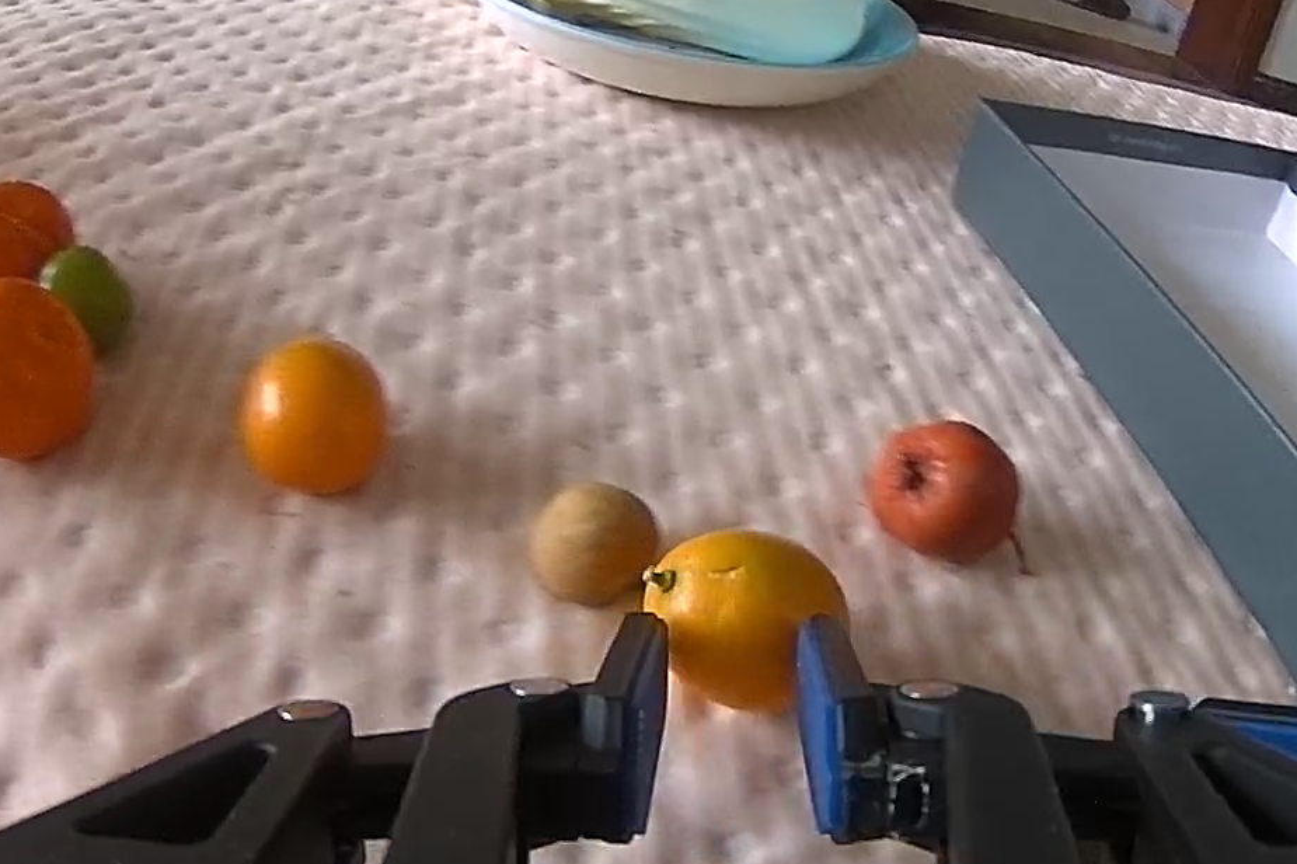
width check, the red fruit at (942, 481) vs 20 mm: is it wider
yes
From this vantage point, how far off is the red fruit at (942, 481)? Tell me briefly.
It's roughly 220 mm from the lens.
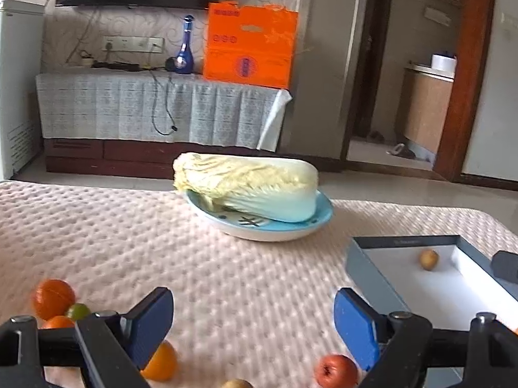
width check, the cabbage at (276, 188) vs 30 mm: is it wider
yes
From this vantage point, how far off is the cabbage at (276, 188)? Tell me briefly.
It's roughly 496 mm from the lens.
